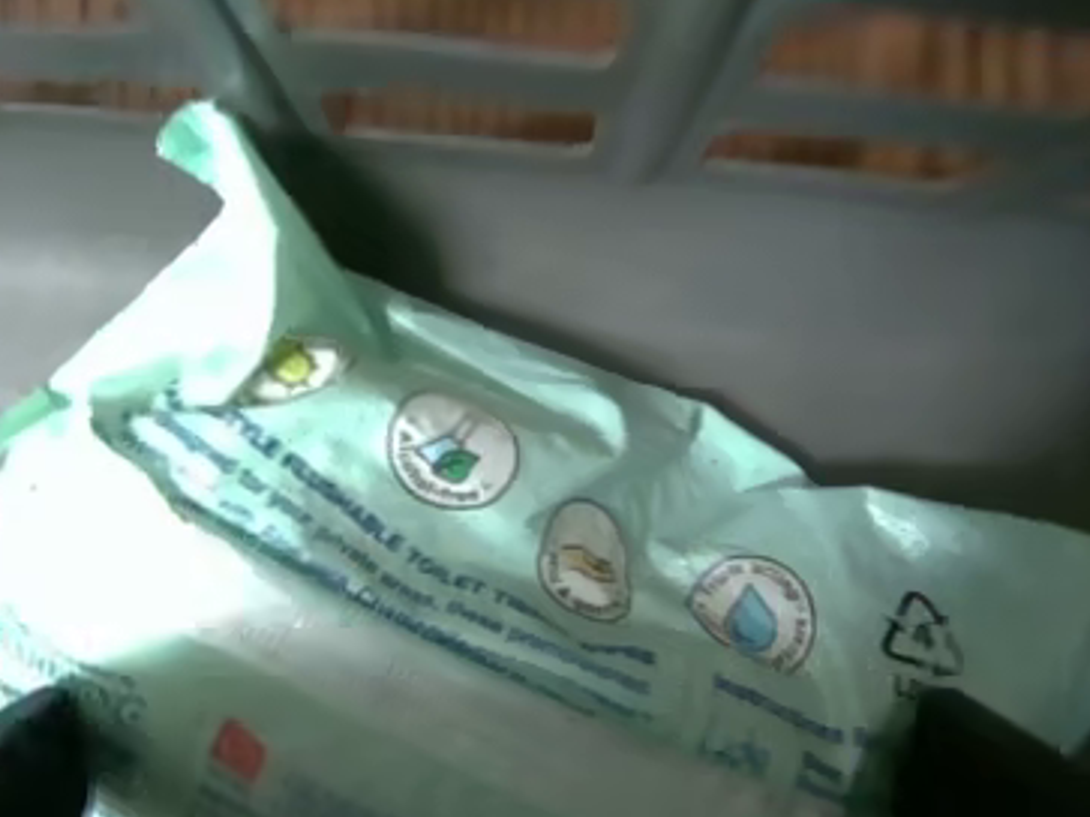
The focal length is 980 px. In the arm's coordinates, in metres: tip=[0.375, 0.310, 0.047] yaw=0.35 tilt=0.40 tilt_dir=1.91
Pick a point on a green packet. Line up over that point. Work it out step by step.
Green packet: at (487, 644)
Spot straight below the gripper: (480, 746)
Error right in the picture ~ 0.001 m
Error up in the picture ~ 0.012 m
Picture right, in the arm's axes = (cos(yaw), sin(yaw)) = (cos(0.35), sin(0.35)) = (0.939, 0.343)
Picture up, in the arm's axes = (-sin(yaw), cos(yaw)) = (-0.343, 0.939)
Move = error right * picture right + error up * picture up = 0.001 * (0.939, 0.343) + 0.012 * (-0.343, 0.939) = (-0.003, 0.012) m
New position = tip + move = (0.375, 0.310) + (-0.003, 0.012) = (0.372, 0.322) m
Distance to move = sqrt((-0.003)**2 + 0.012**2) = 0.012 m
Lined up before the move (within 0.02 m)? 0.012 < 0.02, so yes
